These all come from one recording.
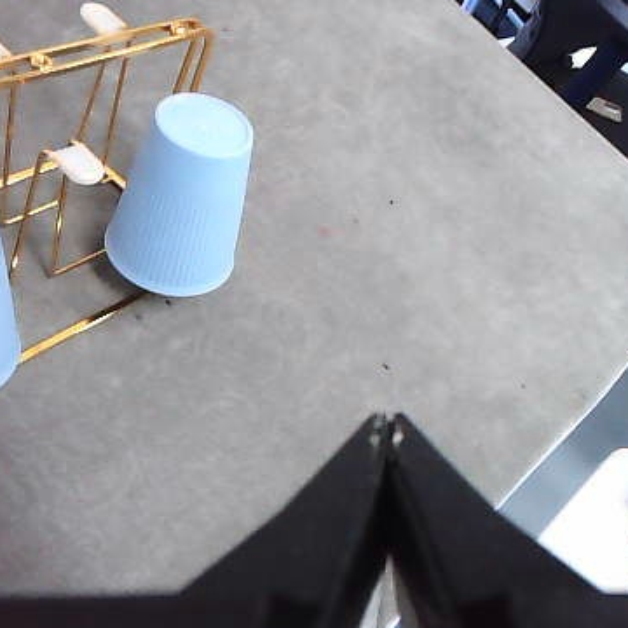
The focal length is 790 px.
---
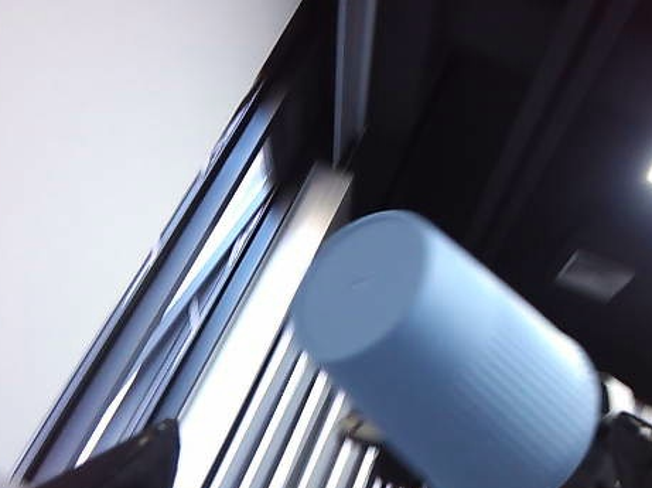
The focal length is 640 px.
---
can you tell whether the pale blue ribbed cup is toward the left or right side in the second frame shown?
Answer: Right.
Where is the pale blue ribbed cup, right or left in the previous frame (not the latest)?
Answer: Left.
